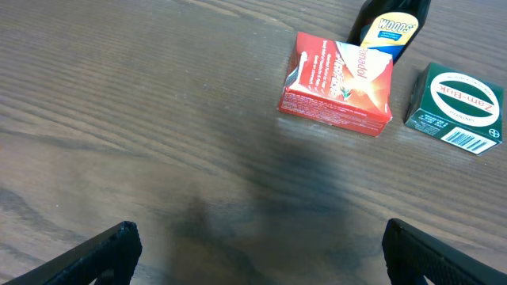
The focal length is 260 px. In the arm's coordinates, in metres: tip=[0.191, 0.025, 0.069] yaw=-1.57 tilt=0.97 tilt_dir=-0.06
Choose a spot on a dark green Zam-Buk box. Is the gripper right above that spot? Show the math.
Dark green Zam-Buk box: pixel (455, 109)
Going straight down, the gripper lands at: (243, 257)
Offset right in the image ≈ 0.167 m
Offset up in the image ≈ 0.108 m
Image right, in the arm's axes = (cos(yaw), sin(yaw)) = (cos(-1.57), sin(-1.57)) = (0.001, -1.000)
Image up, in the arm's axes = (-sin(yaw), cos(yaw)) = (1.000, 0.001)
Move = offset right * image right + offset up * image up = 0.167 * (0.001, -1.000) + 0.108 * (1.000, 0.001) = (0.108, -0.167) m
New position = tip + move = (0.191, 0.025) + (0.108, -0.167) = (0.299, -0.142) m
Distance to move = sqrt(0.108^2 + (-0.167)^2) = 0.199 m
Lined up (within 0.02 m)? 0.199 >= 0.02, so no
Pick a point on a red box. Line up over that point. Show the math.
Red box: pixel (337, 88)
Going straight down, the gripper lands at: (243, 257)
Offset right in the image ≈ 0.068 m
Offset up in the image ≈ 0.118 m
Image right, in the arm's axes = (cos(yaw), sin(yaw)) = (cos(-1.57), sin(-1.57)) = (0.001, -1.000)
Image up, in the arm's axes = (-sin(yaw), cos(yaw)) = (1.000, 0.001)
Move = offset right * image right + offset up * image up = 0.068 * (0.001, -1.000) + 0.118 * (1.000, 0.001) = (0.118, -0.068) m
New position = tip + move = (0.191, 0.025) + (0.118, -0.068) = (0.309, -0.043) m
Distance to move = sqrt(0.118^2 + (-0.068)^2) = 0.136 m
Lined up to begin with (within 0.02 m)? 0.136 >= 0.02, so no
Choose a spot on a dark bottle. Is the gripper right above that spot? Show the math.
Dark bottle: pixel (391, 19)
Going straight down, the gripper lands at: (243, 257)
Offset right in the image ≈ 0.110 m
Offset up in the image ≈ 0.168 m
Image right, in the arm's axes = (cos(yaw), sin(yaw)) = (cos(-1.57), sin(-1.57)) = (0.001, -1.000)
Image up, in the arm's axes = (-sin(yaw), cos(yaw)) = (1.000, 0.001)
Move = offset right * image right + offset up * image up = 0.110 * (0.001, -1.000) + 0.168 * (1.000, 0.001) = (0.168, -0.110) m
New position = tip + move = (0.191, 0.025) + (0.168, -0.110) = (0.359, -0.085) m
Distance to move = sqrt(0.168^2 + (-0.110)^2) = 0.201 m
Lined up (within 0.02 m)? 0.201 >= 0.02, so no
